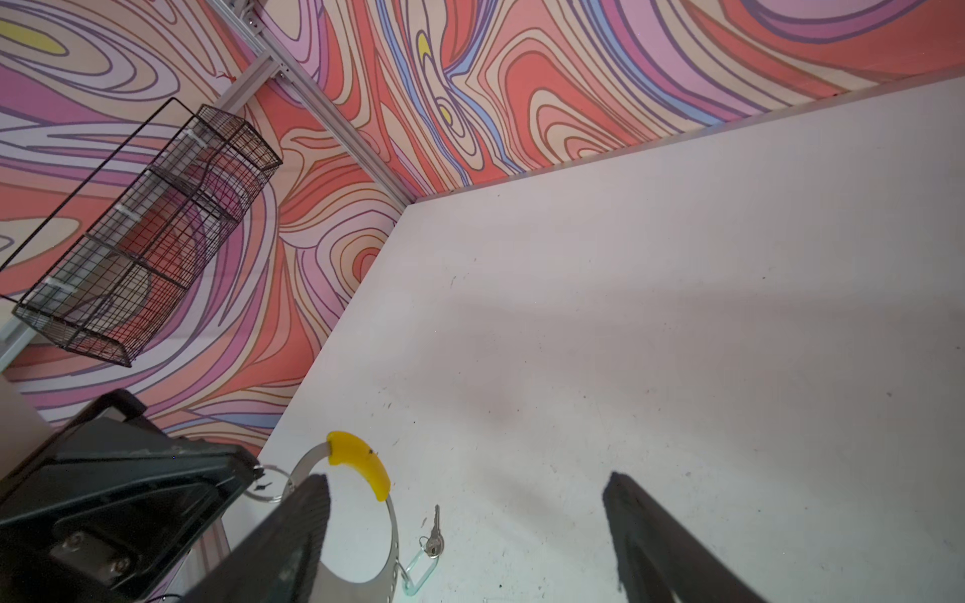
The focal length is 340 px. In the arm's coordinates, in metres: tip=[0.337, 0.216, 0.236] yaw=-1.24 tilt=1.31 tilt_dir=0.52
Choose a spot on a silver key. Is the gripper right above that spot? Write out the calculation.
Silver key: at (433, 545)
Spot straight below the gripper: (655, 585)
Gap right in the picture: about -0.190 m
Gap up in the picture: about 0.044 m
Picture right, in the arm's axes = (cos(yaw), sin(yaw)) = (cos(-1.24), sin(-1.24)) = (0.325, -0.946)
Picture up, in the arm's axes = (-sin(yaw), cos(yaw)) = (0.946, 0.325)
Move = gap right * picture right + gap up * picture up = -0.190 * (0.325, -0.946) + 0.044 * (0.946, 0.325) = (-0.020, 0.194) m
Goal = tip + move = (0.337, 0.216) + (-0.020, 0.194) = (0.317, 0.410) m
Length of the move = sqrt((-0.020)^2 + 0.194^2) = 0.195 m
Lined up (within 0.02 m)? 0.195 >= 0.02, so no
